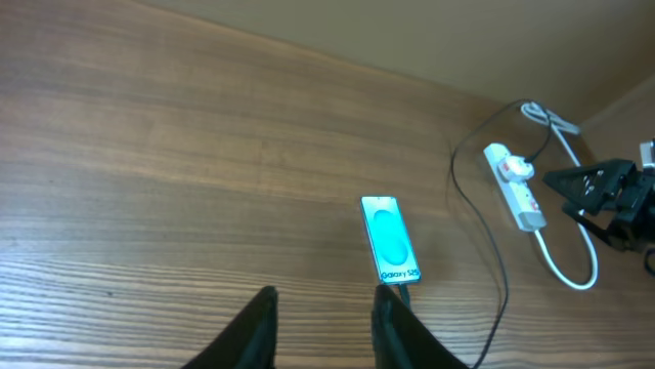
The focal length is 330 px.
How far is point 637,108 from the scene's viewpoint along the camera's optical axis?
86.2cm

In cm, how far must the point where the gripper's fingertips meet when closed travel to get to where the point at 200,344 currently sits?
33.1

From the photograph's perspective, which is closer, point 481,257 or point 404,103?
point 481,257

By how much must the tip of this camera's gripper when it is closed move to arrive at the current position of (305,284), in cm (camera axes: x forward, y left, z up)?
(34.4, 3.0, -9.7)

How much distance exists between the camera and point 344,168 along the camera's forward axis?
1.882 ft

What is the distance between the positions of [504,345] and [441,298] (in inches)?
4.64

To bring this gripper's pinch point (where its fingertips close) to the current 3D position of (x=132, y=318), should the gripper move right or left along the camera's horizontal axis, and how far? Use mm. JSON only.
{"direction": "left", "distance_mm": 208}

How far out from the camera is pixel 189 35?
61.3cm

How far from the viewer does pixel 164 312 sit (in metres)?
0.365

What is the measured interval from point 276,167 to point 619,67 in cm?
91.6

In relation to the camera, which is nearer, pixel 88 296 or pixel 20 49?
pixel 88 296

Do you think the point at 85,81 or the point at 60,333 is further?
the point at 85,81

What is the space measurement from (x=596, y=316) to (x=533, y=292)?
143mm

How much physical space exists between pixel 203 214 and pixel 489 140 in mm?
664

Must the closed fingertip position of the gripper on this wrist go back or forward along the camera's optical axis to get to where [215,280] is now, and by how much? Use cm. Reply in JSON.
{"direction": "forward", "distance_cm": 30.6}

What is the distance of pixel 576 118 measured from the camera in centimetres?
97.9

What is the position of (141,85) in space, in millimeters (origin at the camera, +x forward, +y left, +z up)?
(515, 292, 156)

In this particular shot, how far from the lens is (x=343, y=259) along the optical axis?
1.570 ft

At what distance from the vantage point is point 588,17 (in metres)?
0.711

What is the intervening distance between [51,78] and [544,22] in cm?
91.8

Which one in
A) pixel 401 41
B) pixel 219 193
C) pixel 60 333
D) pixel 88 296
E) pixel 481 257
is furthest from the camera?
pixel 401 41

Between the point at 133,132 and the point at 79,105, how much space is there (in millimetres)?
82

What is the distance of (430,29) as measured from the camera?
70.6cm

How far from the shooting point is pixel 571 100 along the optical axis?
91.8 centimetres

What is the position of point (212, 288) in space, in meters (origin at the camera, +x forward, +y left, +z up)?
(0.395, 0.139, -0.123)

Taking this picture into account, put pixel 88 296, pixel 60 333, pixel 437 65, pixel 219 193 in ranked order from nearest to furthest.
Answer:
pixel 60 333
pixel 88 296
pixel 219 193
pixel 437 65

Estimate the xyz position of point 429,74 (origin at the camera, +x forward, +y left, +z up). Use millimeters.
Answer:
(810, -247, 272)
